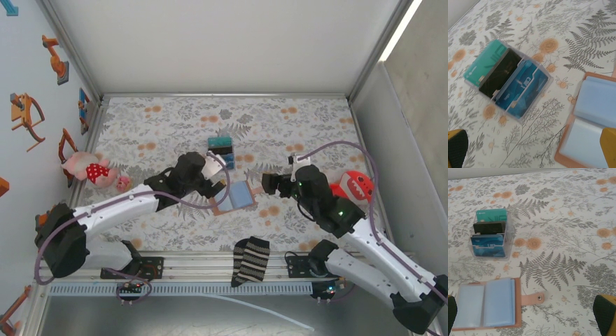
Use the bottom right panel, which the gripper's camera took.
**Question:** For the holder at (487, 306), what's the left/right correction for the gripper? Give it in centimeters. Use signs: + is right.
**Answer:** -8.3

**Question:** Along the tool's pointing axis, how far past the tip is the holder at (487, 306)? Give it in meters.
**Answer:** 0.149

